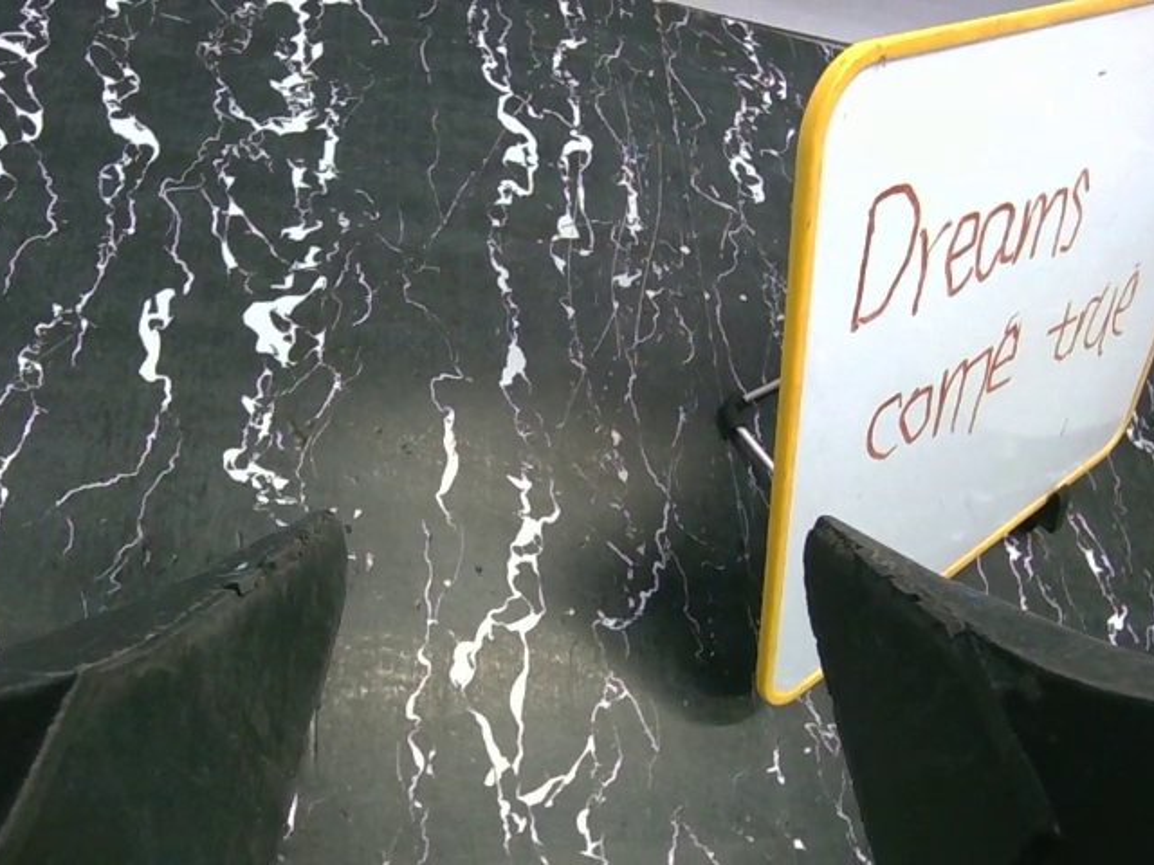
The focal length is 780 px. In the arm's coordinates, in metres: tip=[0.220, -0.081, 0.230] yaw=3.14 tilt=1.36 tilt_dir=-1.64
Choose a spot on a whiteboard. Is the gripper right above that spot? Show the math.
Whiteboard: at (1016, 136)
Going straight down, the gripper lands at: (418, 703)
Gap right in the image ≈ 0.172 m
Gap up in the image ≈ 0.175 m
Image right, in the arm's axes = (cos(yaw), sin(yaw)) = (cos(3.14), sin(3.14)) = (-1.000, 0.002)
Image up, in the arm's axes = (-sin(yaw), cos(yaw)) = (-0.002, -1.000)
Move = gap right * image right + gap up * image up = 0.172 * (-1.000, 0.002) + 0.175 * (-0.002, -1.000) = (-0.172, -0.175) m
Goal = tip + move = (0.220, -0.081) + (-0.172, -0.175) = (0.048, -0.256) m
Distance to move = sqrt((-0.172)^2 + (-0.175)^2) = 0.245 m
Lined up (within 0.02 m)? 0.245 >= 0.02, so no
